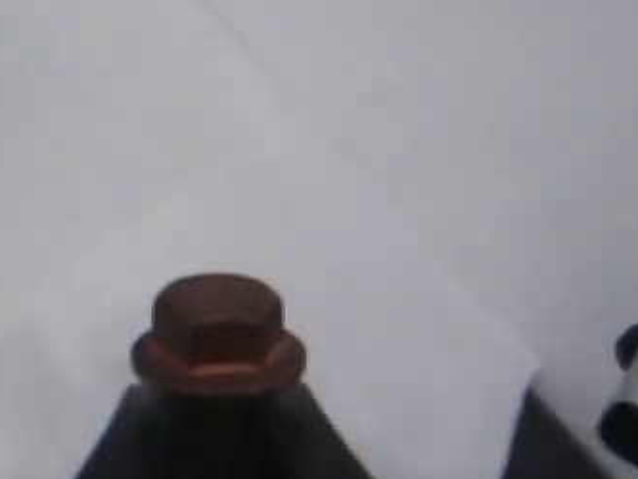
Work out whether pixel 115,92 or the brown bolt located at 219,342 is the more distant one. Reply in plain English.
Answer: I'd go with pixel 115,92.
Report the depth value at pixel 347,159. Answer in mm. No need to be exact. Reply in plain English.
Answer: 676 mm, roughly.
Camera distance of pixel 487,370? Answer in mm. No need to be exact. Reply in plain English.
Answer: About 695 mm from the camera.
Estimate the real-world distance between pixel 487,370 and the brown bolt located at 219,342. Answer in mm. No need to be exact. Reply in plain English.
Answer: My estimate is 608 mm.
